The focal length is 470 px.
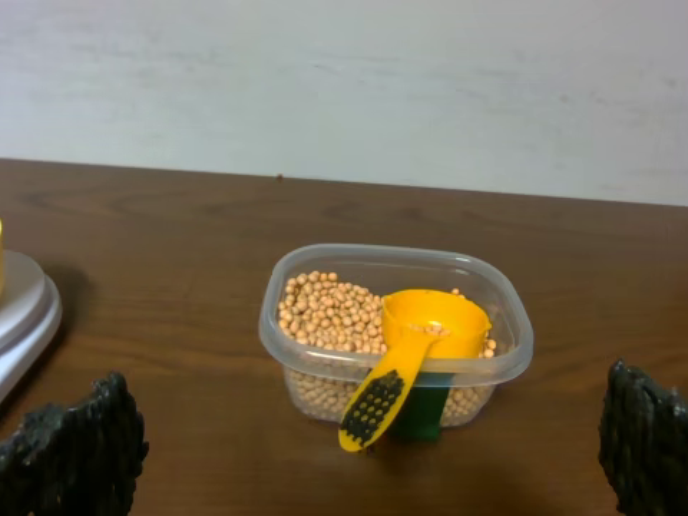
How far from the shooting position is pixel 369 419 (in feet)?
0.626

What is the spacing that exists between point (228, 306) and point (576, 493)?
0.273 metres

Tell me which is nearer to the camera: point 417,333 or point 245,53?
point 417,333

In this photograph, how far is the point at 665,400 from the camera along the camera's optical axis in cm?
7.3

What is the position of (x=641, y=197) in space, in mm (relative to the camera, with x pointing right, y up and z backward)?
(415, 85, -631)

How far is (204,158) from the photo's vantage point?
23.47 inches

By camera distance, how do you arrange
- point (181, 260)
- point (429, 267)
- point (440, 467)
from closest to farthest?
1. point (440, 467)
2. point (429, 267)
3. point (181, 260)

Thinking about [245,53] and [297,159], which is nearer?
[245,53]

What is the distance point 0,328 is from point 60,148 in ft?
1.239

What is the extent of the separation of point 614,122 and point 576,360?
1.237ft

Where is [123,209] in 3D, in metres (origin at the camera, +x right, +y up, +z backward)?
(-0.237, 0.052, -0.507)

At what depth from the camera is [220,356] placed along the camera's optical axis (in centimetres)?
33.2

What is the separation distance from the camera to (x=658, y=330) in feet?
1.285

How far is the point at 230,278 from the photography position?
16.20 inches

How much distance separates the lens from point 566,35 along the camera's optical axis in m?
0.526

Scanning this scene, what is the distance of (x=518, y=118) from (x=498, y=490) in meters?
0.461

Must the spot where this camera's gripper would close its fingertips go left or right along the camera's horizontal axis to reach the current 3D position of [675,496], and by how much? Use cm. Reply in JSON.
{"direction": "right", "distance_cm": 4.6}

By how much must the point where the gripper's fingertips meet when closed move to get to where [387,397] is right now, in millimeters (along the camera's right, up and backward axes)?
(16, -27, -109)

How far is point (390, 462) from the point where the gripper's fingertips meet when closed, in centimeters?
19.4

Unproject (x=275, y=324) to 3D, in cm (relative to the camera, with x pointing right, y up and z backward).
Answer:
(-3.7, -3.6, -25.6)

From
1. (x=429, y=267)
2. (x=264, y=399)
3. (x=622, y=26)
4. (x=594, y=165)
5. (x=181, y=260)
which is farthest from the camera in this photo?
(x=594, y=165)

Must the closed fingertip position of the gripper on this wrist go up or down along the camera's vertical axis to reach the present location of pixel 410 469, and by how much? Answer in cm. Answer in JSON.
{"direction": "down", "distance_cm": 8.7}

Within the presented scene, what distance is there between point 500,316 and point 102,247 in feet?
1.182

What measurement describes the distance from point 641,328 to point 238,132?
0.483 m

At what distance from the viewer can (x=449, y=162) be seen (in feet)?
1.978

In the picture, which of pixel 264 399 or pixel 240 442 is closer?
pixel 240 442

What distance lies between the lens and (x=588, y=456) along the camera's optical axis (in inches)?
10.97
